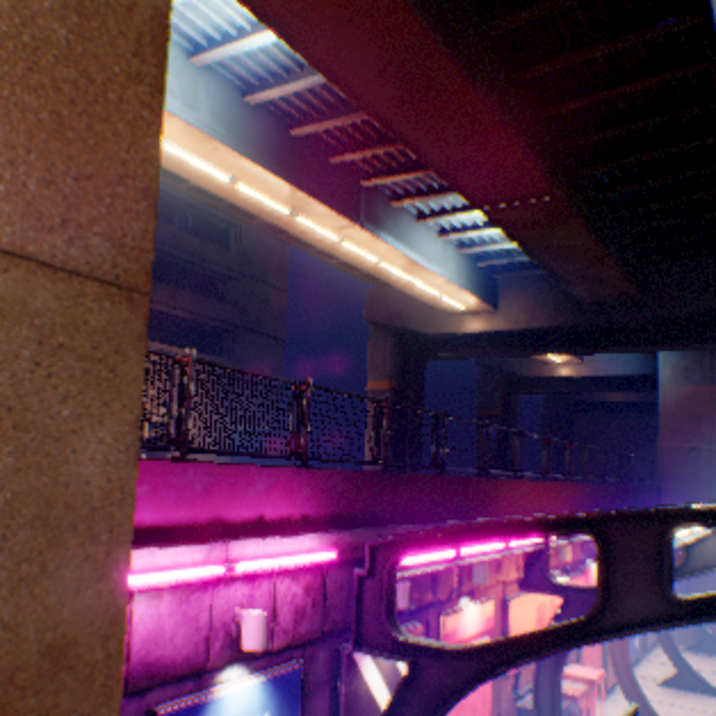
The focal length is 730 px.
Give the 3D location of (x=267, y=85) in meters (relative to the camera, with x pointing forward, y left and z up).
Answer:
(16.21, 2.02, 5.86)

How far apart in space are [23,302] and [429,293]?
26846 mm

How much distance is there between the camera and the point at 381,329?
110 ft

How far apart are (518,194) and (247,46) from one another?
288 inches

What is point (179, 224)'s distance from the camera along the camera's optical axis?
3829cm

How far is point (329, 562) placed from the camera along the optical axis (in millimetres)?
10055

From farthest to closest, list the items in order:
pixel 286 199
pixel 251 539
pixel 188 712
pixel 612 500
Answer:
1. pixel 612 500
2. pixel 286 199
3. pixel 251 539
4. pixel 188 712

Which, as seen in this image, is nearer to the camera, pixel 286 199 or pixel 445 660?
pixel 445 660

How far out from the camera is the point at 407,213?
76.8 feet

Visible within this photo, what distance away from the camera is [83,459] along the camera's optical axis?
1.45m

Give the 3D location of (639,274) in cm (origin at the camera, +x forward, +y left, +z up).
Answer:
(2726, -994, 286)

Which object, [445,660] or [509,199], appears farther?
[509,199]

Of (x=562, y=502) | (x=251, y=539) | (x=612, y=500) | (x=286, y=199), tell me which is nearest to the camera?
(x=251, y=539)

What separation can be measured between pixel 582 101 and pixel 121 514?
1669cm

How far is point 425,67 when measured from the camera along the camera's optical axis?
12.6 m

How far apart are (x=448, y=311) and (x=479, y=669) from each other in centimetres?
2312

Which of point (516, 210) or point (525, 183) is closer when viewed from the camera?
point (525, 183)

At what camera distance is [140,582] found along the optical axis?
6.64 meters

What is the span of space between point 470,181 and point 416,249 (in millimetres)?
6660

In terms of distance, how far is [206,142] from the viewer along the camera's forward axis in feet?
51.3

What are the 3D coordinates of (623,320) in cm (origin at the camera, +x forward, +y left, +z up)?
(2785, -964, 128)

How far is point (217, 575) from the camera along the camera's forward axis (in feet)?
25.5

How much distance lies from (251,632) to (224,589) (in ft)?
1.89
